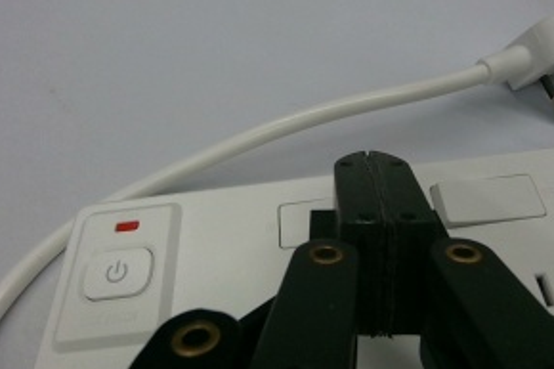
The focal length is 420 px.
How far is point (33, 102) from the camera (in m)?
0.19
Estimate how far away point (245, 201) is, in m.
0.12
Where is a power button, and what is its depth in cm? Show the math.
Location: (119, 268)
Edge pixels: (86, 274), (149, 274)
Apparent span = 149 - 86 = 63 px
Real span ≈ 1.7 cm
Distance = focal length · real span / apparent span = 420 · 1.7 / 63 = 11.3 cm
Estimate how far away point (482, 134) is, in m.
0.16
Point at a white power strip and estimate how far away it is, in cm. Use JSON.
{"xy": [170, 255], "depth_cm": 11.4}
